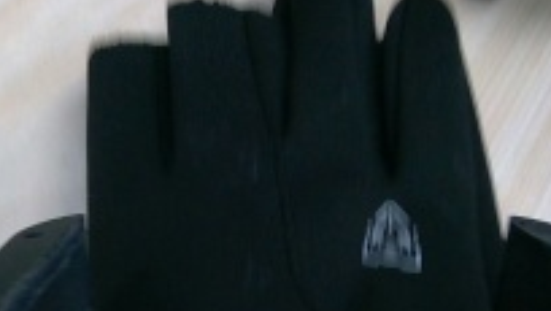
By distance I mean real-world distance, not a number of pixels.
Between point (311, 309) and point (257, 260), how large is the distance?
0.053ft

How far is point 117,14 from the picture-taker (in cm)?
18.4

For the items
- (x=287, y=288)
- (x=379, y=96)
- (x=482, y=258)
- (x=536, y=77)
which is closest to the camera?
(x=287, y=288)

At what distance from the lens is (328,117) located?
0.158 m

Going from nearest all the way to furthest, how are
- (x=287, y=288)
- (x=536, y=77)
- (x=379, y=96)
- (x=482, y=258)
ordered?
1. (x=287, y=288)
2. (x=482, y=258)
3. (x=379, y=96)
4. (x=536, y=77)

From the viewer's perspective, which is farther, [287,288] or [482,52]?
[482,52]

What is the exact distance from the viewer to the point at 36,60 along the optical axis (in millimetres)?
169

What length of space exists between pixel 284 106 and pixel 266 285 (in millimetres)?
57

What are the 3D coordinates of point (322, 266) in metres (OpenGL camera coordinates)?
(0.010, -0.025, -0.131)

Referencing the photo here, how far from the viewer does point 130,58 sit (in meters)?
0.164

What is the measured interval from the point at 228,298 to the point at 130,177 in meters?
0.039

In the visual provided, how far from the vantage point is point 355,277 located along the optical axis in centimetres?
13.0

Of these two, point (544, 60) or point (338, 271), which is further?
point (544, 60)

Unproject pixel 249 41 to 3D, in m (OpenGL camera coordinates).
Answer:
(-0.008, 0.032, -0.173)

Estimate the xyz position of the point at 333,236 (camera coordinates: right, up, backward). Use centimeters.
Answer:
(1.3, -1.9, -13.6)

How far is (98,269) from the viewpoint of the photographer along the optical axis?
0.405 ft

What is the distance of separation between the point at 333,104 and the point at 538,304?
86mm

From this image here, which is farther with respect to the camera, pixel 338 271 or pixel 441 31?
pixel 441 31

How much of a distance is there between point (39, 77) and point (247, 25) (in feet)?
0.202

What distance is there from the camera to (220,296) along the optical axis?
0.122 meters

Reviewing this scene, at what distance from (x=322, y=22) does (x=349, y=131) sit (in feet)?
0.125

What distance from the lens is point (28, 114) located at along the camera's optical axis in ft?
0.525

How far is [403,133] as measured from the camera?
0.160 meters
